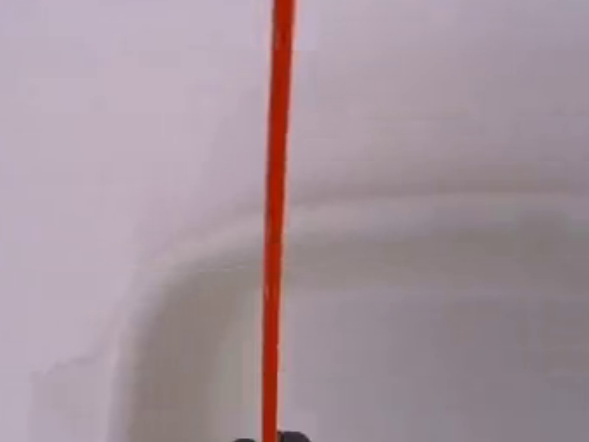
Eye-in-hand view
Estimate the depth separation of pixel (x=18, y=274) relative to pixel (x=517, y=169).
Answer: 0.042 m
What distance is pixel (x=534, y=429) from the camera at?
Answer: 0.192 m
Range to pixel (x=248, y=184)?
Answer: 0.217 m
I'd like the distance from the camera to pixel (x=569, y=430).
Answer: 0.189 m
